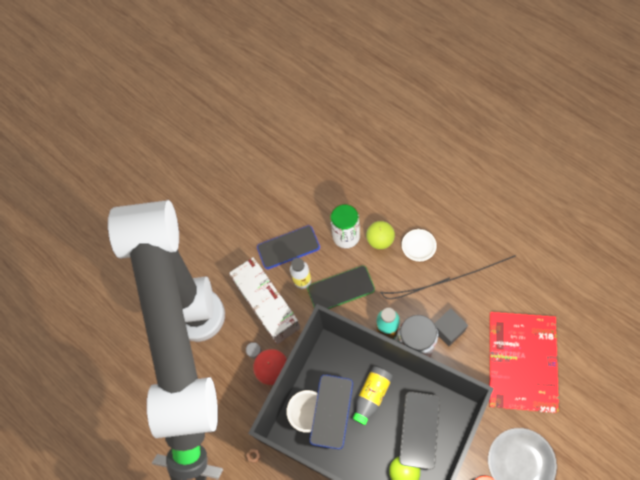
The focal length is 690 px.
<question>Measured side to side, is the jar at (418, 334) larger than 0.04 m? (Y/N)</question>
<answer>Y</answer>
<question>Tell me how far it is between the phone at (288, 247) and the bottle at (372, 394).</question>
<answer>Roughly 0.42 m in a straight line.</answer>
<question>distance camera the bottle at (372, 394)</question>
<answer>Estimated at 1.50 m.</answer>
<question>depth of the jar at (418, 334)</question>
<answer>1.45 m.</answer>
